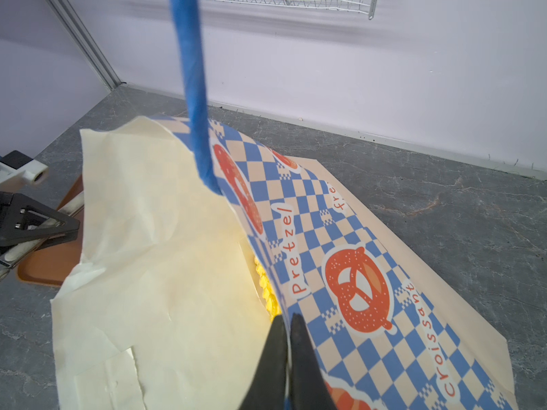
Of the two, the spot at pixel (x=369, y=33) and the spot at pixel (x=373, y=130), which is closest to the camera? the spot at pixel (x=369, y=33)
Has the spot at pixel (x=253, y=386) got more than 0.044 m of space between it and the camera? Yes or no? yes
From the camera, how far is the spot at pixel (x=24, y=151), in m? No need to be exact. 0.62 m
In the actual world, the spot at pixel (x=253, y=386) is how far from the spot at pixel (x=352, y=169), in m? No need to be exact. 0.45 m
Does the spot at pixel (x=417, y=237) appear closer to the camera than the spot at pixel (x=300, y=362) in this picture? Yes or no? no
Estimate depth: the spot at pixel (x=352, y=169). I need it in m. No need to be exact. 0.46 m
